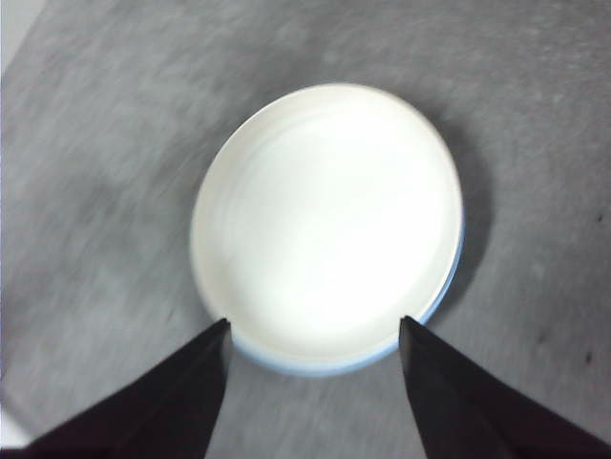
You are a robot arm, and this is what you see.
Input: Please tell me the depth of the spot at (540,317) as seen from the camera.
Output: 252mm
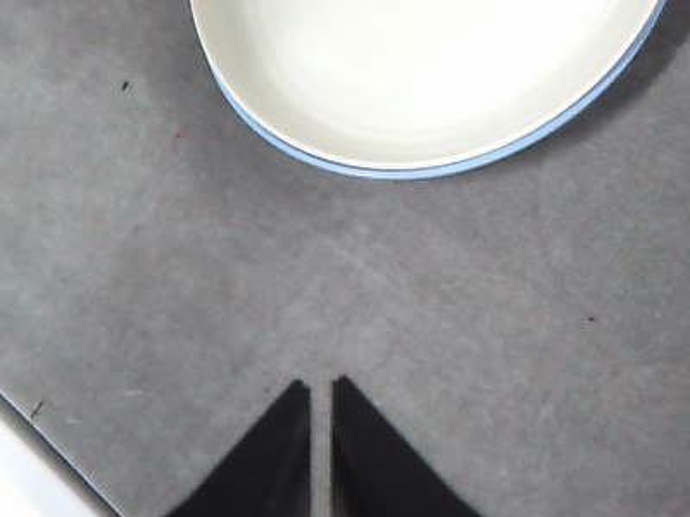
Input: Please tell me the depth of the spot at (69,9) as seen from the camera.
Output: 400mm
